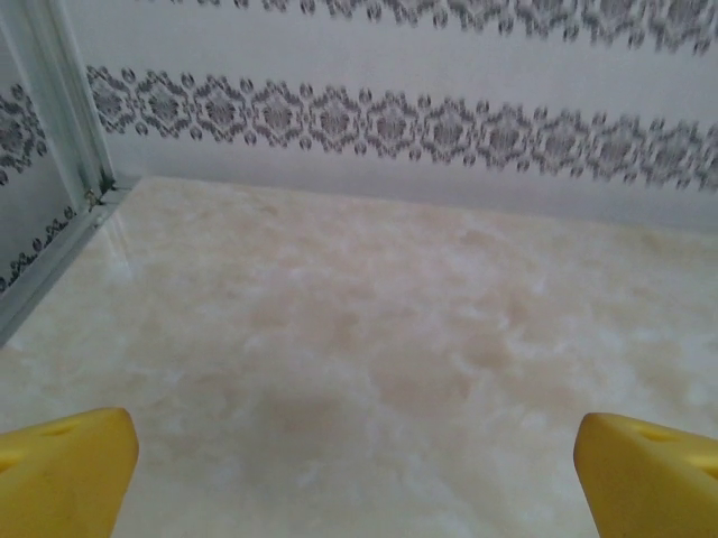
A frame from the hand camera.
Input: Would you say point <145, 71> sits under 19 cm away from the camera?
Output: no
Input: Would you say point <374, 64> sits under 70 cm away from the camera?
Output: yes
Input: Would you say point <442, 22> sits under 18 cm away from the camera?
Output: no
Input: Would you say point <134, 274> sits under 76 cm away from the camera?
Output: yes
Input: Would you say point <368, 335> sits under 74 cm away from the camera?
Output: yes
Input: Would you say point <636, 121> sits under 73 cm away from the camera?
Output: yes
